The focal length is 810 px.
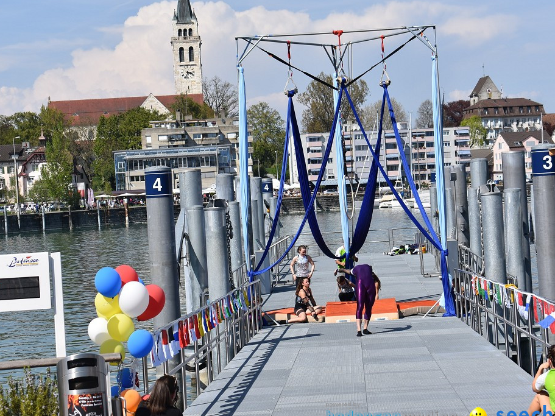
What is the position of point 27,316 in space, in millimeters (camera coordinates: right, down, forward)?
(-10088, 4369, 32690)

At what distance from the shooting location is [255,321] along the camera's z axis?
56.6 feet

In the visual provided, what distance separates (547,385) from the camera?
27.0ft

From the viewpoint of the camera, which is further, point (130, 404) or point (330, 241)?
point (330, 241)

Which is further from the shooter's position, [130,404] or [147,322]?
[147,322]

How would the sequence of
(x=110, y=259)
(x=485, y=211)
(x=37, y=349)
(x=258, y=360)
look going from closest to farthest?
(x=258, y=360) → (x=485, y=211) → (x=37, y=349) → (x=110, y=259)

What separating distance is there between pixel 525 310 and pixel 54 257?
6579 millimetres

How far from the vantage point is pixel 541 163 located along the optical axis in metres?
12.4

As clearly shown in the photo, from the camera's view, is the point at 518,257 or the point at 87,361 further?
the point at 518,257

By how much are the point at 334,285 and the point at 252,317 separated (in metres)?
7.96

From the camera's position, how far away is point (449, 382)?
10.9 metres

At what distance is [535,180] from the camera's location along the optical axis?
12558mm

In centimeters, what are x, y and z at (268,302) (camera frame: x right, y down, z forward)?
(-24, 247, 2121)

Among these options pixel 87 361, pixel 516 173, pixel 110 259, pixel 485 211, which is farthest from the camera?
pixel 110 259

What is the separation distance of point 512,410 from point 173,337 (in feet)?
13.4

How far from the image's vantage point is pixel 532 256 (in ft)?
141

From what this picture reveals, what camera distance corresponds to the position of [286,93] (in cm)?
1822

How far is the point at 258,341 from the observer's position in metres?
15.4

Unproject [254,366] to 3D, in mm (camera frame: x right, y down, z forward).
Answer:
(-360, 2531, 12941)

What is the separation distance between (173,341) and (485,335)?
7088 millimetres

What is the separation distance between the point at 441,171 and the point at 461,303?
2.75 m

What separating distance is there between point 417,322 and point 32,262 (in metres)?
8.65

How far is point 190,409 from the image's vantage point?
33.8ft
